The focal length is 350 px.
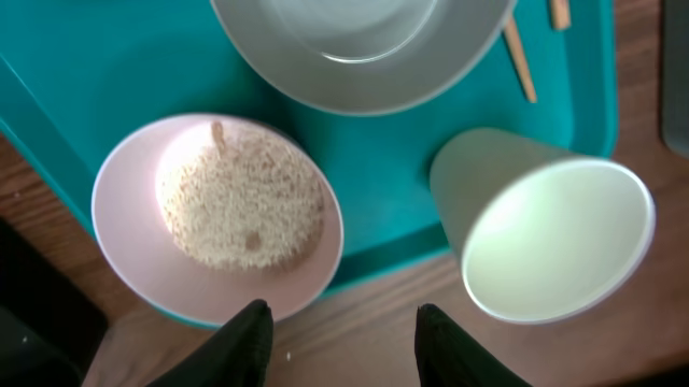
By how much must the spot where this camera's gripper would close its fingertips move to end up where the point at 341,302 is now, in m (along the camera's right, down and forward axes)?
(-0.002, 0.046, 0.162)

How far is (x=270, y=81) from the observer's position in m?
0.14

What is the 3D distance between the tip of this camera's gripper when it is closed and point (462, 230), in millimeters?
69

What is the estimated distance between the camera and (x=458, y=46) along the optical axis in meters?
0.15

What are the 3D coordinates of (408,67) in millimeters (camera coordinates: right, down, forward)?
(30, -60, 164)

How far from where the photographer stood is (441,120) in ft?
0.65

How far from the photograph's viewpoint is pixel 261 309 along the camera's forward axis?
0.09 meters

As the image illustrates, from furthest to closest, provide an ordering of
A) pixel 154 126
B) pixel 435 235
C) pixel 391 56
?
pixel 435 235
pixel 391 56
pixel 154 126

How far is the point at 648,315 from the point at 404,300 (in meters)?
0.20

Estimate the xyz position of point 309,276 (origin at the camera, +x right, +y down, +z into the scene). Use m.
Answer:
(-0.020, 0.046, 0.194)

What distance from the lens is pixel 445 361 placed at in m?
0.07

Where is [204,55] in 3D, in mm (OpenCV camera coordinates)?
(-72, -71, 178)

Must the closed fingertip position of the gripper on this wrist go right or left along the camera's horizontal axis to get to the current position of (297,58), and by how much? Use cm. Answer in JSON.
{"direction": "left", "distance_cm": 2.1}

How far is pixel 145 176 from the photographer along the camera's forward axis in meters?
0.18

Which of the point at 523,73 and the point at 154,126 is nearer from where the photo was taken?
the point at 154,126

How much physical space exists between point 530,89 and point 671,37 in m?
0.08

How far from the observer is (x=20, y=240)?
0.21m

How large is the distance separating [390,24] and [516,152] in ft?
0.28

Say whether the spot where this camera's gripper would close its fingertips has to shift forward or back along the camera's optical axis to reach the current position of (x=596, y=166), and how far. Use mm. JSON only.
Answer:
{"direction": "forward", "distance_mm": 27}

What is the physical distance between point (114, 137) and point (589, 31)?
25.7 centimetres

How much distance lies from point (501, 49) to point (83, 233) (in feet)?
0.89

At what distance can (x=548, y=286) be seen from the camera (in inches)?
6.28

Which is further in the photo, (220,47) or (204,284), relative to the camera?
(204,284)

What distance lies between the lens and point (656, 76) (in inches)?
7.69

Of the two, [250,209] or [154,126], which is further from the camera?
[250,209]

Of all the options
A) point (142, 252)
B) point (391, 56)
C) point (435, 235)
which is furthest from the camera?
point (435, 235)

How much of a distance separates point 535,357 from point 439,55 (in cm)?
26.8
